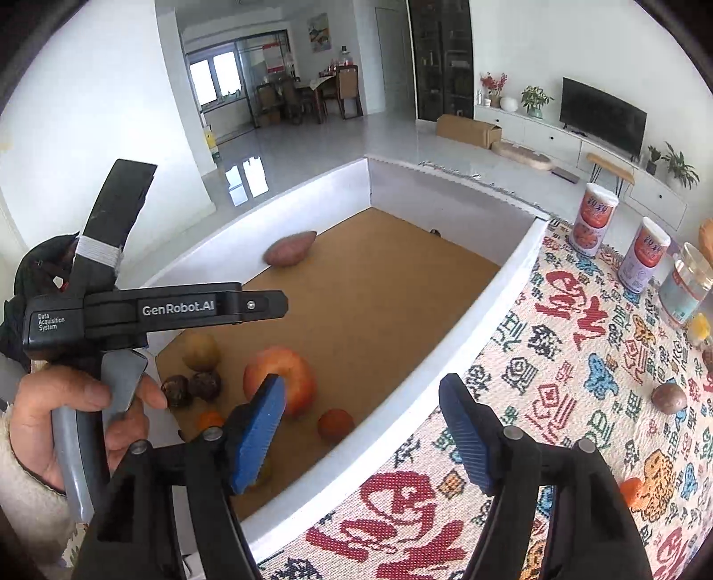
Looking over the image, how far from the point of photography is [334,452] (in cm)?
13.5

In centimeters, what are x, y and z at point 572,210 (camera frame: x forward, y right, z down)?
(138.4, 145.7, -66.1)

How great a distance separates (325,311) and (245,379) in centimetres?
13.4

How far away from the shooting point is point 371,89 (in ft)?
10.435

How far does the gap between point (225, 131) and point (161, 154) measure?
143.00 inches

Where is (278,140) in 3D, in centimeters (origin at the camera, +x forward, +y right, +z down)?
(295.9, -105.4, -214.8)

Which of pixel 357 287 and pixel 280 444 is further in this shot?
pixel 357 287

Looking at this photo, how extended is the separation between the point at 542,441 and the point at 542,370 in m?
0.079

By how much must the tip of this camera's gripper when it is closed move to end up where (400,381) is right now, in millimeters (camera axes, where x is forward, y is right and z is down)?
(128, 37, 35)

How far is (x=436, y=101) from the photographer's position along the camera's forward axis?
7.932 feet

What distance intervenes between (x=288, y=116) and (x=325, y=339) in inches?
182.85

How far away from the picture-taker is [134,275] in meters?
1.390

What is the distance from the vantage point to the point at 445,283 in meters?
0.334

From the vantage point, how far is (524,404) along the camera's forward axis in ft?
0.733

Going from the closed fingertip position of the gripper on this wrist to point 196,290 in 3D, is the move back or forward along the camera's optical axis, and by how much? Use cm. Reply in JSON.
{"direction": "back", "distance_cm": 2.9}

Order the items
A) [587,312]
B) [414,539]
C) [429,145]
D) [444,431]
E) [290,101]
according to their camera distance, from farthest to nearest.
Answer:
[290,101]
[429,145]
[587,312]
[444,431]
[414,539]

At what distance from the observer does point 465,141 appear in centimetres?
221.3

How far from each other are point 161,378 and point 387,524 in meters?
0.312

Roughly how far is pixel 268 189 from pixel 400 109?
315.5 cm

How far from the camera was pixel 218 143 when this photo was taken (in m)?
3.596

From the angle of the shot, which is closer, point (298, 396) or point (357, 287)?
point (298, 396)

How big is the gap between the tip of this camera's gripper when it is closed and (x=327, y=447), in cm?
13.1

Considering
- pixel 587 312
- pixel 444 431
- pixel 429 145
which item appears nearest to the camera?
pixel 444 431

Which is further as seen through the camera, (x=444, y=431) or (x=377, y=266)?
(x=377, y=266)

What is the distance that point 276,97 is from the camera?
11.863ft

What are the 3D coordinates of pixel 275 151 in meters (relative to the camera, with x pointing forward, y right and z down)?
(2.583, -0.937, -1.711)

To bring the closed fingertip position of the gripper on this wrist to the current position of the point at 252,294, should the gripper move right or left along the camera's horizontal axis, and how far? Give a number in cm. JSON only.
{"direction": "left", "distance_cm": 5.8}
